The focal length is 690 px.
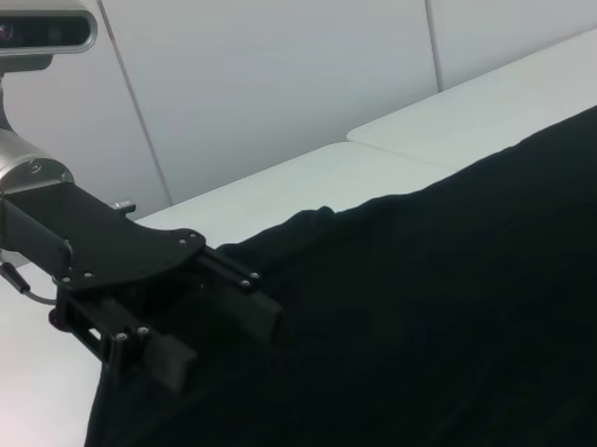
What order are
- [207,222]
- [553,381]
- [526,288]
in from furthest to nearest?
[207,222] → [526,288] → [553,381]

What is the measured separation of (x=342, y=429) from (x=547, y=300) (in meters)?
0.161

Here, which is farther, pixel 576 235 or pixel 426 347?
pixel 576 235

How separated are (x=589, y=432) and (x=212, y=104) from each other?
624 millimetres

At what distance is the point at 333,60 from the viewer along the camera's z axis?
2.971 ft

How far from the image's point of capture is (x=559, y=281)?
0.455m

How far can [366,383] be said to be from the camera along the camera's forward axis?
407 mm

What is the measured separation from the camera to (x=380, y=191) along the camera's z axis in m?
0.690

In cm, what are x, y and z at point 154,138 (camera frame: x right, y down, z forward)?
(-17.1, -10.2, 83.3)

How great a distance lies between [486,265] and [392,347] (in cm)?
11.0

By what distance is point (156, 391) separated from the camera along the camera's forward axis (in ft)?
1.478

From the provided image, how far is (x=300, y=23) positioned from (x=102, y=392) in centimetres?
56.0

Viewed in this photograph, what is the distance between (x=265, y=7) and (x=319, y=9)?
0.074 meters

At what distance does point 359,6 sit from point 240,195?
0.311 m

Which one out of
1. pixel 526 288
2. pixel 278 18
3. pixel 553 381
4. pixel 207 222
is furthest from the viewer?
pixel 278 18

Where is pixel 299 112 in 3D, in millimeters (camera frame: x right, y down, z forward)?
(1, -144, 904)

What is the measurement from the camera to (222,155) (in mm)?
875

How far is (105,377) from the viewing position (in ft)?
1.593

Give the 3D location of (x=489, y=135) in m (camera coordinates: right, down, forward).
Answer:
(0.208, -0.096, 0.759)

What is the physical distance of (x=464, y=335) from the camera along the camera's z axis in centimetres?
42.7

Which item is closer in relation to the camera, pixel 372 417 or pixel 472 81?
pixel 372 417

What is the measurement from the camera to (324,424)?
1.257ft

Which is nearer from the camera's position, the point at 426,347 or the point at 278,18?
the point at 426,347
